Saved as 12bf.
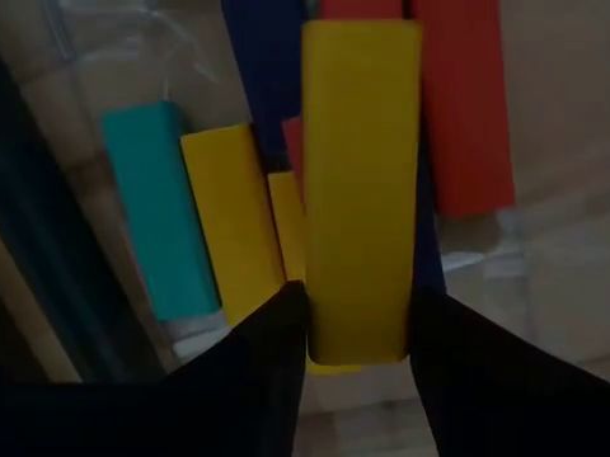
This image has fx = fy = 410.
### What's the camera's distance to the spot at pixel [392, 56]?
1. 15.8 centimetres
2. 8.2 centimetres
2

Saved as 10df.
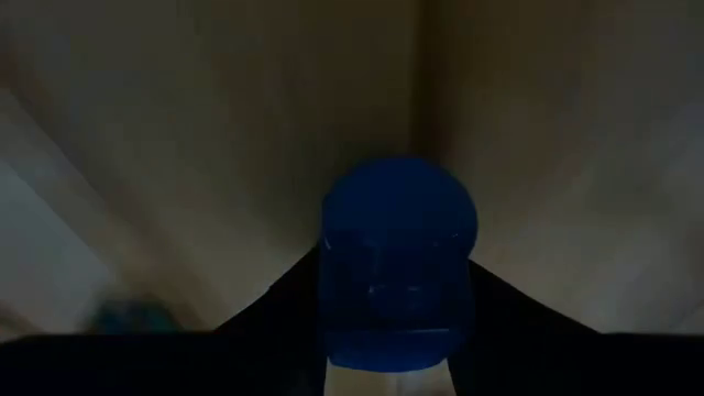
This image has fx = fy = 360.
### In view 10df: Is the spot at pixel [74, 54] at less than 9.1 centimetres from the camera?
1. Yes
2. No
1

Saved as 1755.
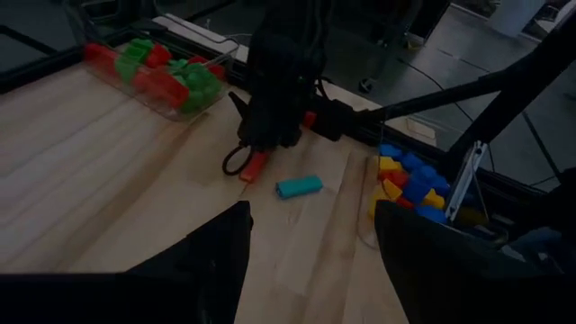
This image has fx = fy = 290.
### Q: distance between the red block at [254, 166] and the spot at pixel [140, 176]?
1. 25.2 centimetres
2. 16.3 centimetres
2

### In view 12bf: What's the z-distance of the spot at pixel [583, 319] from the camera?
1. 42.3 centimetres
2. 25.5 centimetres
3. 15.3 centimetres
3

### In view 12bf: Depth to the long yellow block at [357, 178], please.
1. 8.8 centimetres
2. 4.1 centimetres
1

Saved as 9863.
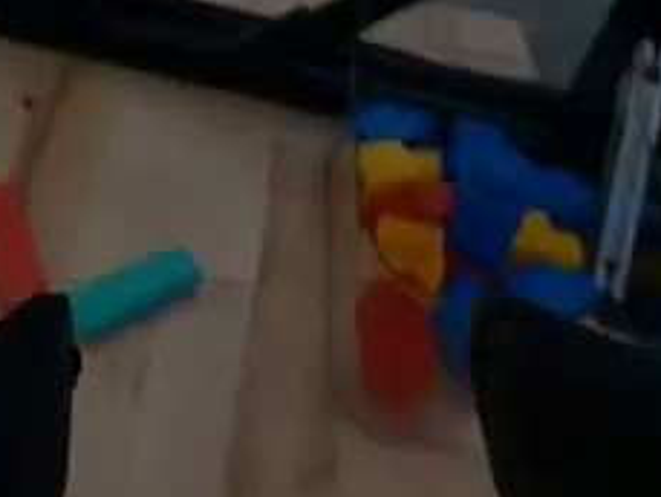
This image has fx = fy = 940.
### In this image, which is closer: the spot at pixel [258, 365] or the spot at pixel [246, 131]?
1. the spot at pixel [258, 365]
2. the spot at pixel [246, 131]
1

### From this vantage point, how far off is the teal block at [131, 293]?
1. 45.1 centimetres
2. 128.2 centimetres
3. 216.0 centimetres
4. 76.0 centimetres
1

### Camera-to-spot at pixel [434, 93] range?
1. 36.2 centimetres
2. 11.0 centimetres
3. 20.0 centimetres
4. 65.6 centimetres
4

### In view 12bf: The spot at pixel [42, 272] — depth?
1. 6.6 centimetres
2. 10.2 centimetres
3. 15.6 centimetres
3

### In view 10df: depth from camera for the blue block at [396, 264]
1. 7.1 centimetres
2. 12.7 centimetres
1

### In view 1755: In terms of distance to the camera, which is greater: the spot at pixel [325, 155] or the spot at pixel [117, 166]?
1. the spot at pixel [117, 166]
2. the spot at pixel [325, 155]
2

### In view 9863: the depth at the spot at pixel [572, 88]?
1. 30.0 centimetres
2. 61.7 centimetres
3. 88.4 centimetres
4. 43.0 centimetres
2

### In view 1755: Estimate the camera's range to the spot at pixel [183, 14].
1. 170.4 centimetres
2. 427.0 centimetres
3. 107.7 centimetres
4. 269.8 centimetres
4

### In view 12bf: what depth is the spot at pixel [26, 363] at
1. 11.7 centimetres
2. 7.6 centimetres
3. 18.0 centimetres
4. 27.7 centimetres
3

